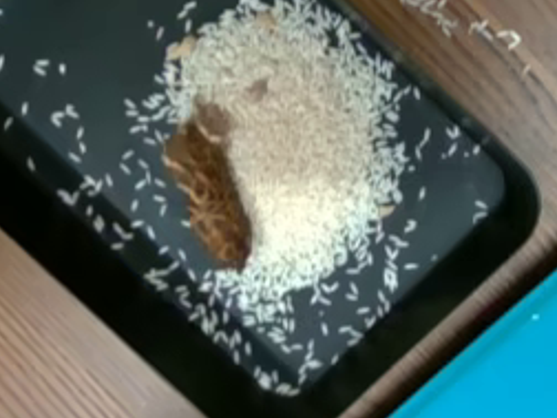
Q1. Estimate how far from the lens the spot at pixel column 226, row 233 is. Answer in inches. Answer in a sentence.
A1. The depth at the spot at pixel column 226, row 233 is 13.4 in.

Q2. What's nearer the camera in this picture, the spot at pixel column 474, row 142 or the spot at pixel column 12, row 310? Answer in a sentence.
A2. Looking at the spot at pixel column 474, row 142 and the spot at pixel column 12, row 310, what sits nearer the lens is the spot at pixel column 474, row 142.

Q3. What is the Euclidean distance between the spot at pixel column 443, row 147 and the spot at pixel column 12, row 310 (inches)? Answer in a sentence.
A3. Measured point to point, the spot at pixel column 443, row 147 and the spot at pixel column 12, row 310 are 9.6 in apart.

Q4. How far is it from the spot at pixel column 474, row 142 over to the spot at pixel column 337, row 370 (inches)? Answer in a sentence.
A4. Measured in 3D, the distance from the spot at pixel column 474, row 142 to the spot at pixel column 337, row 370 is 5.3 in.

Q5. Camera-to-spot at pixel column 211, row 96 range (inches)? Answer in a sentence.
A5. Looking through the camera, the spot at pixel column 211, row 96 is about 13.5 in away.

Q6. Compute the depth of the spot at pixel column 443, row 147 in camera coordinates. Answer in inches. Answer in a sentence.
A6. Along the camera's viewing axis, the spot at pixel column 443, row 147 is 13.0 in out.

Q7. i need the depth for the spot at pixel column 228, row 385
Answer in inches. Answer in a sentence.
A7. The depth of the spot at pixel column 228, row 385 is 14.8 in.

Q8. Checking: how far is the spot at pixel column 337, row 370 from my camera right now (inches)? Answer in a sentence.
A8. In camera coordinates, the spot at pixel column 337, row 370 has a depth of 14.4 in.

